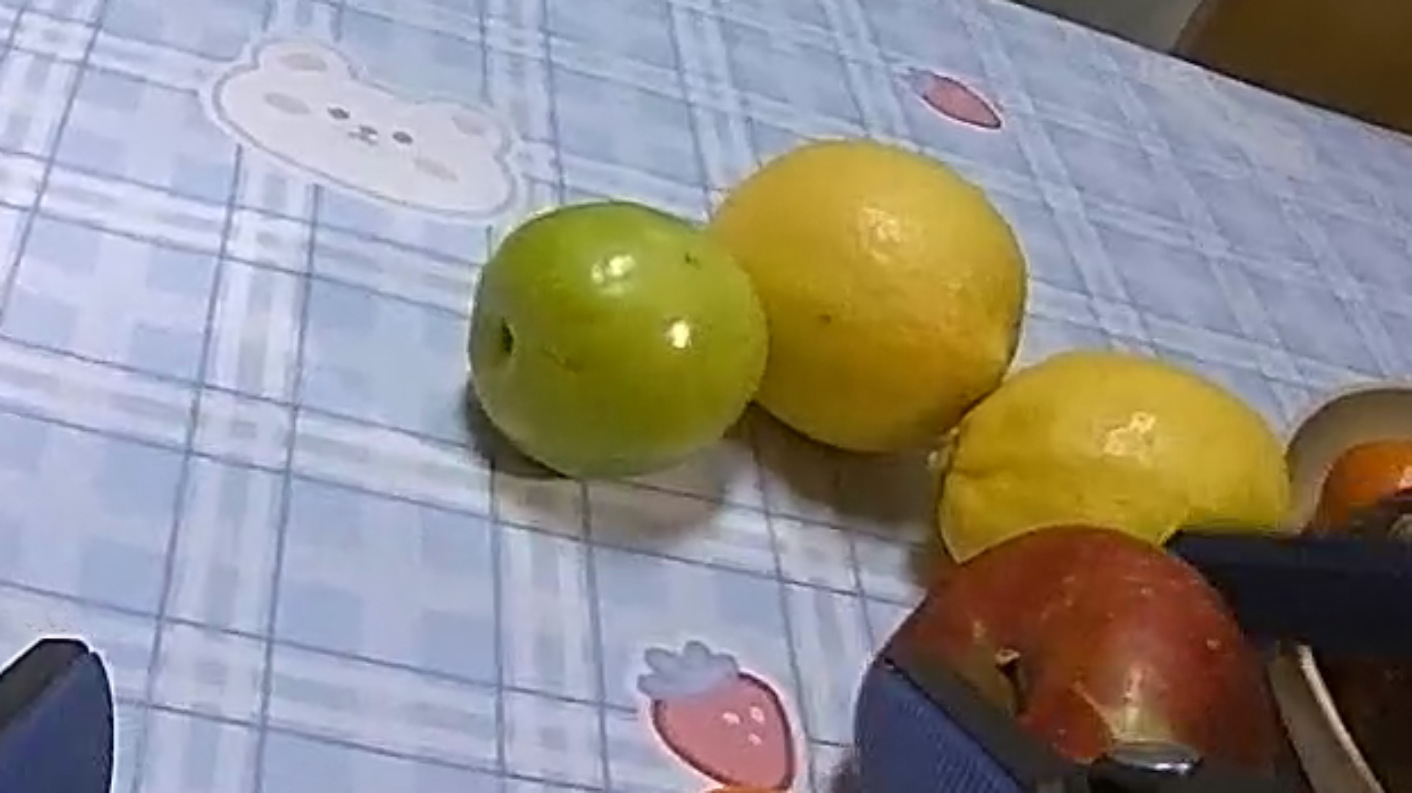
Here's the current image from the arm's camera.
Regarding the picture, is the dark red apple at 1110,641 down or up from the green apple at 619,332?
Answer:
down
In the photo, is the green apple at 619,332 right or left of the dark red apple at 1110,641?
Answer:
left
Compared with 3 centimeters, is the green apple at 619,332 wider?
Answer:
yes
